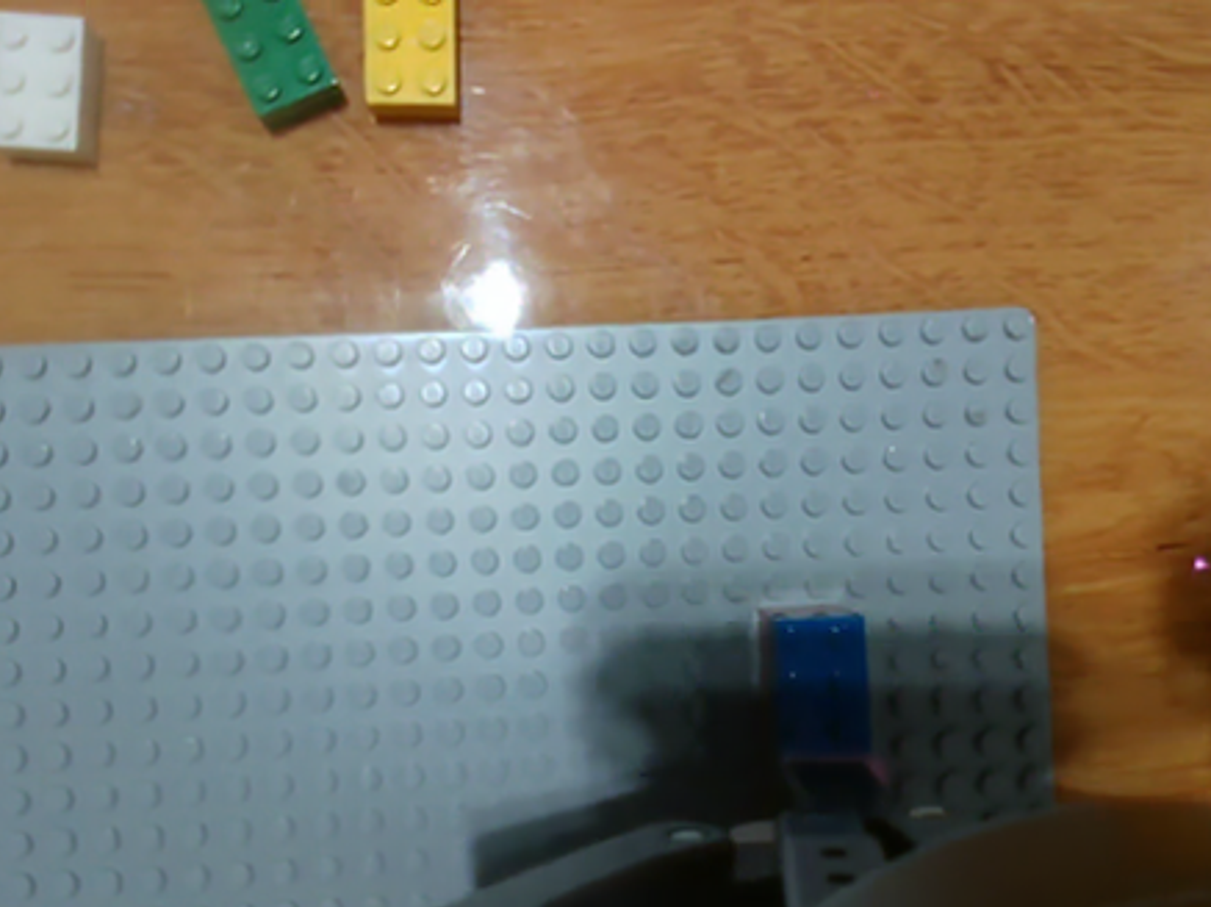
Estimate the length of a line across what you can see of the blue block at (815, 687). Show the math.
Real size ≈ 1.5 cm
Edges: (773, 690), (868, 685)
Size in pixels = √((868 − 773)² + (690 − 685)²) = 95 px
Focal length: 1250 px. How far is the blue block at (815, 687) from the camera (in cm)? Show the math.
Distance = focal length × real size / size in pixels = 1250 × 1.5 / 95 = 19.7 cm
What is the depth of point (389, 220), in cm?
23.6
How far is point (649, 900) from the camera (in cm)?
12.7
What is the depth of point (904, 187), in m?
0.242
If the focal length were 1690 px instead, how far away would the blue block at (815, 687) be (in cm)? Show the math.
Distance = focal length × real size / size in pixels = 1690 × 1.5 / 95 = 26.7 cm
